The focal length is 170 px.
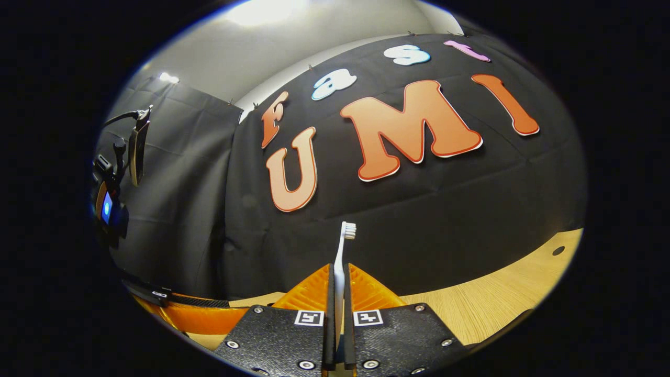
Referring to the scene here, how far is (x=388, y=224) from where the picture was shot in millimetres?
412

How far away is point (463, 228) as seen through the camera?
0.305 meters

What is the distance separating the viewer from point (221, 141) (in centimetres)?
83.2

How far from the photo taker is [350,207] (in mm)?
483

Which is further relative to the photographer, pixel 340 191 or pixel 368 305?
pixel 340 191

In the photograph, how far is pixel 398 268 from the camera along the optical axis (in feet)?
1.230

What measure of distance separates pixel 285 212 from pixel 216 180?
524 mm

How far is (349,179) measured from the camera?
0.495m

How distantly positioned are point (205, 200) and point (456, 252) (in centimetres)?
104.4

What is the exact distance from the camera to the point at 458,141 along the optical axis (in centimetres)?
32.5

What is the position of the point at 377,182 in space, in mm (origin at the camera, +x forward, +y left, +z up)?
(447, -107, 36)

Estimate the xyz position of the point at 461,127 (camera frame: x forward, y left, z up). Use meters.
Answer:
(0.317, -0.326, 0.199)

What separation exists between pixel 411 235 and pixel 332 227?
244 mm

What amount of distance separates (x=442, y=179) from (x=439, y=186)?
2.0 centimetres

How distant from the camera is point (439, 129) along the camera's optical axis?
35.3 centimetres

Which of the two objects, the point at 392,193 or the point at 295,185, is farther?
the point at 295,185

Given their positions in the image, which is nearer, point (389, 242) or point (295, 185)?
point (389, 242)

